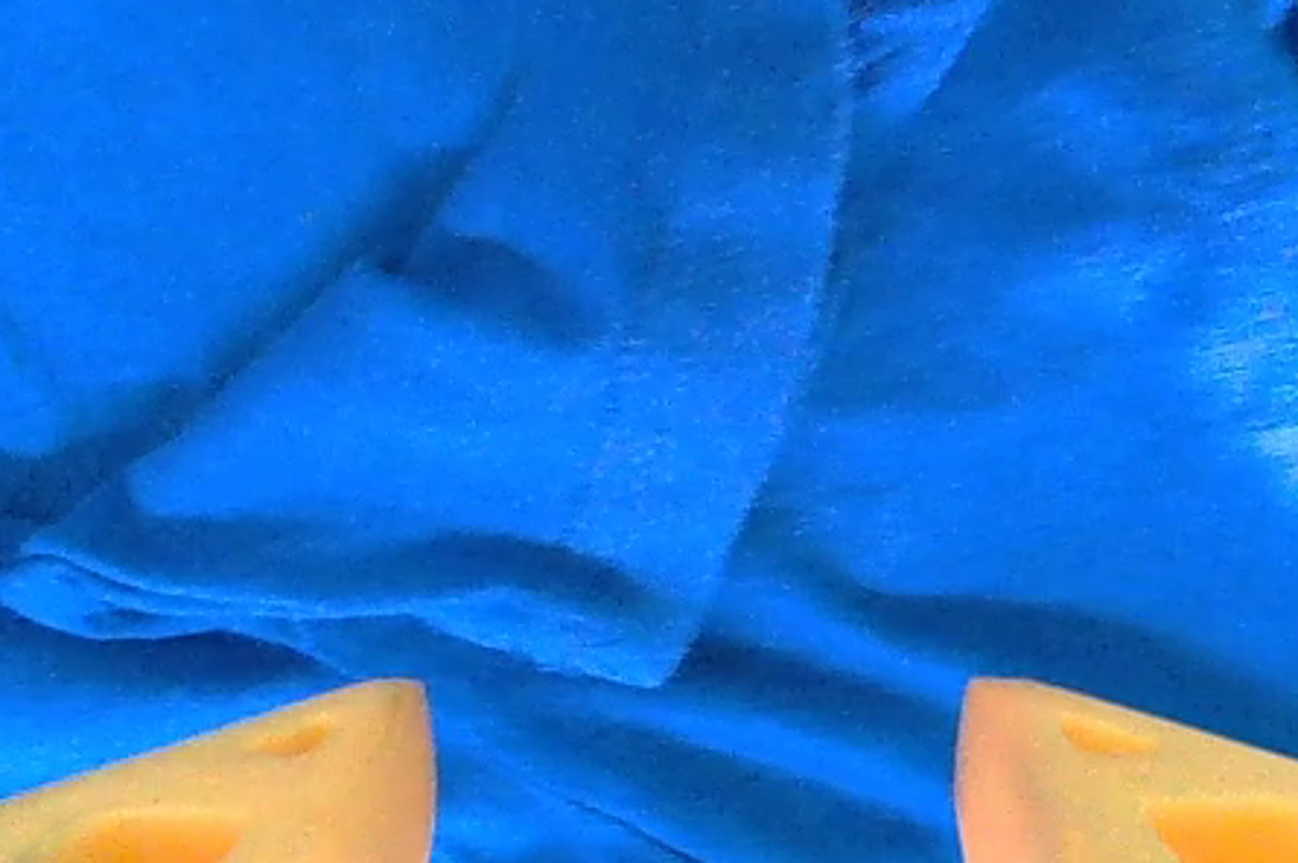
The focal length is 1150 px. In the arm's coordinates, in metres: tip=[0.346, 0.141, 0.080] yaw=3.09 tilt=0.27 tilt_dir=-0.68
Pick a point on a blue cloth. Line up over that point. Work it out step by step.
Blue cloth: pixel (710, 176)
Going straight down, the gripper lands at: (795, 444)
Gap right in the picture ≈ -0.011 m
Gap up in the picture ≈ 0.034 m
Picture right, in the arm's axes = (cos(yaw), sin(yaw)) = (cos(3.09), sin(3.09)) = (-0.999, 0.052)
Picture up, in the arm's axes = (-sin(yaw), cos(yaw)) = (-0.052, -0.999)
Move = gap right × picture right + gap up × picture up = -0.011 × (-0.999, 0.052) + 0.034 × (-0.052, -0.999) = (0.009, -0.035) m
Goal = tip + move = (0.346, 0.141) + (0.009, -0.035) = (0.355, 0.106) m
Length of the move = √(0.009² + (-0.035)²) = 0.036 m
Lined up before the move (within 0.02 m)? 0.036 ≥ 0.02, so no
